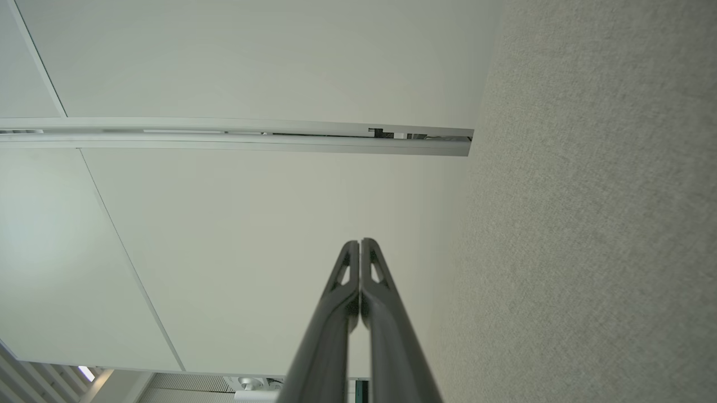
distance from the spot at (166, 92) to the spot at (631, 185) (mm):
811
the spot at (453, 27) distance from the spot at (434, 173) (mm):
314
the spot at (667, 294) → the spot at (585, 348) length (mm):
62
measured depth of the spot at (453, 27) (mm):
599
